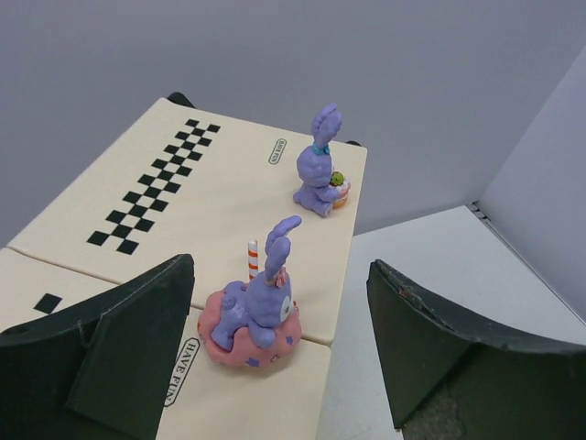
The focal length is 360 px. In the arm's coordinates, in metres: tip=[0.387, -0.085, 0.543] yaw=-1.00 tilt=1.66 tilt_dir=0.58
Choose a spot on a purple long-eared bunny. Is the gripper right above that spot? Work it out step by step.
Purple long-eared bunny: at (259, 306)
Where the gripper would land: (267, 339)
Offset right in the picture: about -0.007 m
Offset up in the picture: about 0.012 m
Picture right, in the arm's axes = (cos(yaw), sin(yaw)) = (cos(-1.00), sin(-1.00)) = (0.540, -0.841)
Picture up, in the arm's axes = (-sin(yaw), cos(yaw)) = (0.841, 0.540)
Move = offset right * picture right + offset up * picture up = -0.007 * (0.540, -0.841) + 0.012 * (0.841, 0.540) = (0.006, 0.012) m
Target = tip + move = (0.387, -0.085) + (0.006, 0.012) = (0.393, -0.073) m
Length of the move = sqrt(0.006^2 + 0.012^2) = 0.013 m
Lined up (within 0.02 m)? 0.013 < 0.02, so yes
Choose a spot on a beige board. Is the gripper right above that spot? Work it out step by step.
Beige board: at (234, 194)
Where the gripper would land: (267, 339)
Offset right in the picture: about -0.036 m
Offset up in the picture: about 0.151 m
Picture right, in the arm's axes = (cos(yaw), sin(yaw)) = (cos(-1.00), sin(-1.00)) = (0.540, -0.841)
Picture up, in the arm's axes = (-sin(yaw), cos(yaw)) = (0.841, 0.540)
Move = offset right * picture right + offset up * picture up = -0.036 * (0.540, -0.841) + 0.151 * (0.841, 0.540) = (0.108, 0.112) m
Target = tip + move = (0.387, -0.085) + (0.108, 0.112) = (0.495, 0.027) m
Length of the move = sqrt(0.108^2 + 0.112^2) = 0.156 m
Lined up (within 0.02 m)? 0.156 >= 0.02, so no
